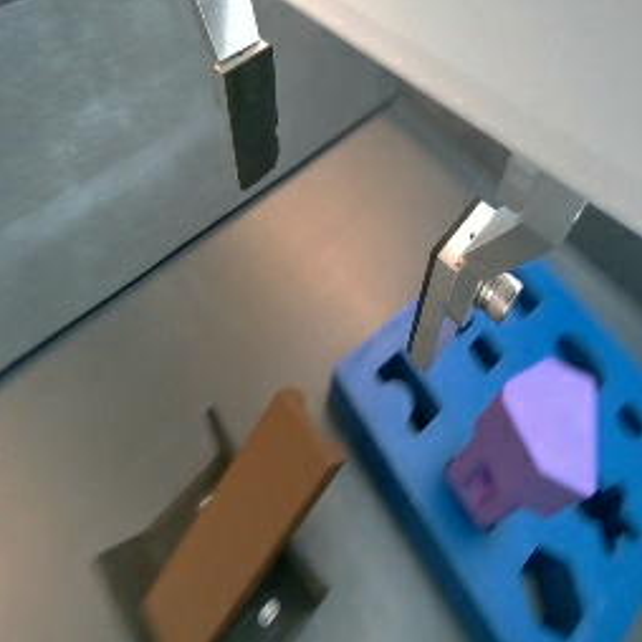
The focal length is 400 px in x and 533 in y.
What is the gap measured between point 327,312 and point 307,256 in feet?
0.189

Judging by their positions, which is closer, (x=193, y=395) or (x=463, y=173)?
(x=193, y=395)

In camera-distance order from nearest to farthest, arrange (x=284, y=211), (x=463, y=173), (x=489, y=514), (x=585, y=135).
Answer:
(x=585, y=135), (x=489, y=514), (x=284, y=211), (x=463, y=173)

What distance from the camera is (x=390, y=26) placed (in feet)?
0.274

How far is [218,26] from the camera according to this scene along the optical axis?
12.4 centimetres

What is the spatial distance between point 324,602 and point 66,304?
30.4cm

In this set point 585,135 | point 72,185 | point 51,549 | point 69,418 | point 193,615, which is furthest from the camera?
point 72,185

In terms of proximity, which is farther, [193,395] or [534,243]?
[193,395]

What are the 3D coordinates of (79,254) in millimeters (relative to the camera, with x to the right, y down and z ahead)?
(-229, -48, 366)

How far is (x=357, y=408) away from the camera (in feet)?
1.037

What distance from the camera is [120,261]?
385 mm

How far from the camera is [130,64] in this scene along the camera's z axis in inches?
14.96

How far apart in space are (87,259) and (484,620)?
0.402 meters

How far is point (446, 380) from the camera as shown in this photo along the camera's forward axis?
0.332 metres

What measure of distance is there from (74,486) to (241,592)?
17.3 centimetres

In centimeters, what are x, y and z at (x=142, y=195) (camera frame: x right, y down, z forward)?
(-18.0, -9.5, 39.2)

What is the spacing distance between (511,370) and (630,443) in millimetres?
100

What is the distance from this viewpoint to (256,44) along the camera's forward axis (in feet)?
0.432

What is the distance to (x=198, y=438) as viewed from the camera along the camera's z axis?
1.119ft

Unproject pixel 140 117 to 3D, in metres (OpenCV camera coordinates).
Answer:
(-0.180, -0.153, 0.387)

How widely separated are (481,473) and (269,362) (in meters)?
0.197

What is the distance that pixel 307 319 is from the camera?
0.401m

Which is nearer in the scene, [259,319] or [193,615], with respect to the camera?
[193,615]
